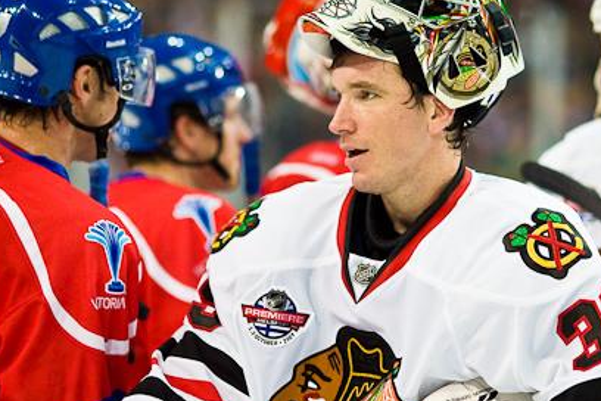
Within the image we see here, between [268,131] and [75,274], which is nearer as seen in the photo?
[75,274]

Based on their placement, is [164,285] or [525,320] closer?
[525,320]

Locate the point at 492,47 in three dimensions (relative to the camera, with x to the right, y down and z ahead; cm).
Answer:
(32, -25, 467)

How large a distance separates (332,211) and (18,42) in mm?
736

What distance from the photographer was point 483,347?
440 centimetres

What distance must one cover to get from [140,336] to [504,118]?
29.0 feet

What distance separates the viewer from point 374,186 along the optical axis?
4.76 m

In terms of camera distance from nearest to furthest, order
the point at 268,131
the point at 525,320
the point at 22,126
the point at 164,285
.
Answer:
the point at 525,320, the point at 22,126, the point at 164,285, the point at 268,131

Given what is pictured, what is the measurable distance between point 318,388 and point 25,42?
948mm

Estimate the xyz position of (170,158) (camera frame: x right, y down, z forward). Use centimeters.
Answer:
(-34, -11, 722)

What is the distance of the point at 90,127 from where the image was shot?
547 centimetres

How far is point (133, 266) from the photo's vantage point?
535 centimetres

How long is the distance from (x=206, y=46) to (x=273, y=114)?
644 cm

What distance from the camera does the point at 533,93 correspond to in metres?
14.2

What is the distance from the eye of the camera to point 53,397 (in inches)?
195

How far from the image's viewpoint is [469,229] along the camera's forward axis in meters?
4.63

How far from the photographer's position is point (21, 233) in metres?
4.97

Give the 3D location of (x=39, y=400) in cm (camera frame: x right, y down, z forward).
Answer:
(-46, 35, 492)

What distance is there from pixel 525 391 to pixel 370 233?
1.82 ft

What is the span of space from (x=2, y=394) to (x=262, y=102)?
9131 millimetres

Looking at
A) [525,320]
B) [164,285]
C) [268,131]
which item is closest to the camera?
[525,320]

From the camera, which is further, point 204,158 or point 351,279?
point 204,158

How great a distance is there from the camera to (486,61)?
4659 millimetres
